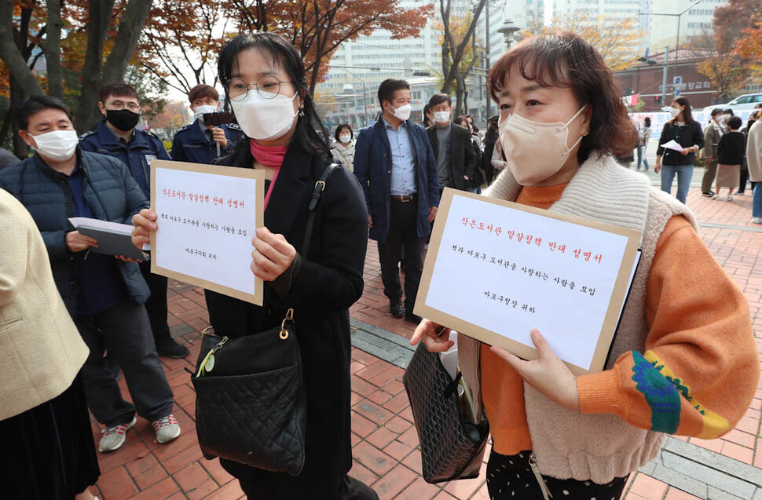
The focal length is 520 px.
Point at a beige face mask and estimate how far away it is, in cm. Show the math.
Location: (535, 147)
Edge pixels: (503, 152), (581, 139)
Size in pixels = √((581 − 503)² + (152 − 139)²) = 79 px
Physical size ≈ 13.3 cm
Depth = focal length × physical size ÷ size in pixels = 520 × 13.3 ÷ 79 = 87.5 cm
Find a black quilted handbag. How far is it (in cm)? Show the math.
Location: (254, 390)
Edge pixels: (238, 461), (332, 164)
Size in pixels = √((332 − 238)² + (461 − 164)²) = 312 px
Physical size ≈ 61.5 cm
Depth = focal length × physical size ÷ size in pixels = 520 × 61.5 ÷ 312 = 102.5 cm
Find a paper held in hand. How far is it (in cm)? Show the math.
Location: (526, 278)
Edge pixels: (429, 253), (622, 301)
Size in pixels = √((622 − 429)² + (301 − 253)²) = 199 px
Physical size ≈ 29.7 cm
Depth = focal length × physical size ÷ size in pixels = 520 × 29.7 ÷ 199 = 77.6 cm
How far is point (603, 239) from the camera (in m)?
0.712
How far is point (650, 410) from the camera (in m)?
0.694
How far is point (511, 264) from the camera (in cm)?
78.5
